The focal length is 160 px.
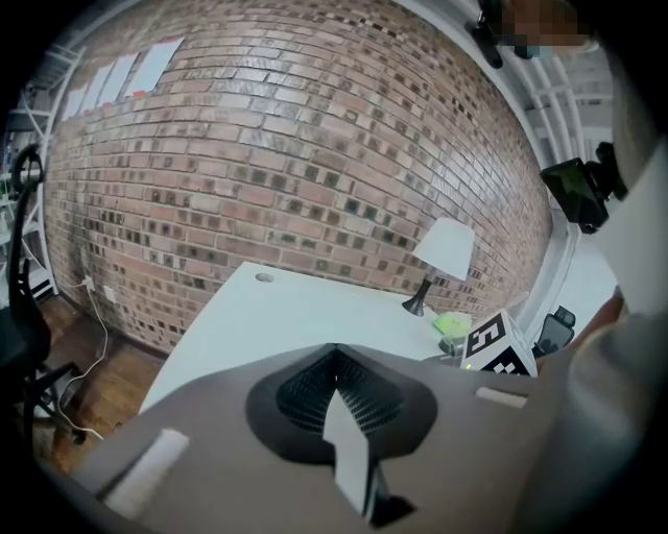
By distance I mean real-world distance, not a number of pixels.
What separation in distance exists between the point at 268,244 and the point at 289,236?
79 millimetres

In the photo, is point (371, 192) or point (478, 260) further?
point (478, 260)

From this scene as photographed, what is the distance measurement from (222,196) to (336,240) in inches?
16.49

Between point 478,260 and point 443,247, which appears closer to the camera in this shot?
point 443,247

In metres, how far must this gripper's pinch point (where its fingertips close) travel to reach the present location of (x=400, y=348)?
0.317

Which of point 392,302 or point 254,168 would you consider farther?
point 392,302

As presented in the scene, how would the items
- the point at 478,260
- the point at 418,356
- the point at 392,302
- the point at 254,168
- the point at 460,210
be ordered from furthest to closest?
the point at 478,260 → the point at 460,210 → the point at 392,302 → the point at 254,168 → the point at 418,356

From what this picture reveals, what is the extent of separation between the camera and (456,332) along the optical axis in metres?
0.426

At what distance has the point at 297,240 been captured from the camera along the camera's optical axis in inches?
21.11

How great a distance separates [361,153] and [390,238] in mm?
337

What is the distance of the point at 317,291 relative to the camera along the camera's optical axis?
48.7 cm

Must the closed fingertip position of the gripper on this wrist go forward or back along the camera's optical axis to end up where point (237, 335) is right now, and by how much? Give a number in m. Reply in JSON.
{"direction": "forward", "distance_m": 0.126}

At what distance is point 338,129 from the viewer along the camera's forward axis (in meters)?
0.428

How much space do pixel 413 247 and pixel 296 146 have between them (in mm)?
605

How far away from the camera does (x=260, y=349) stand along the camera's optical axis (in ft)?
0.750

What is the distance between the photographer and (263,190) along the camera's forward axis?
17.87 inches

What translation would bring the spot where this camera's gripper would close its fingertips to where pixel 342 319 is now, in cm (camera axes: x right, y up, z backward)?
(1.7, -8.8, -28.1)

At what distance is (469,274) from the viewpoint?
2.685 feet

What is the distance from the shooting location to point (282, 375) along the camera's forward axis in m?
0.060

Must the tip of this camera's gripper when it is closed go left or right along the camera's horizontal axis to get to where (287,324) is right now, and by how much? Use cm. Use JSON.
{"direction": "left", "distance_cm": 10.2}

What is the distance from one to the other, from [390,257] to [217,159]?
2.413 feet

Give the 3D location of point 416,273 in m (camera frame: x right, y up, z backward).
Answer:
(0.406, -0.043, -0.707)

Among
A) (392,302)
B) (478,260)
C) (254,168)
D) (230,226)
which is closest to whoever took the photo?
(254,168)

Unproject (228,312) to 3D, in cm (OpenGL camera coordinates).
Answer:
(-21.1, -9.6, -27.5)

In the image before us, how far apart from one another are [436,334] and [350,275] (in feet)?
1.256

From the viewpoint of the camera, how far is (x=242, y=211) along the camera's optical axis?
461mm

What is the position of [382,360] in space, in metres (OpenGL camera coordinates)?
(0.026, -0.051, -0.074)
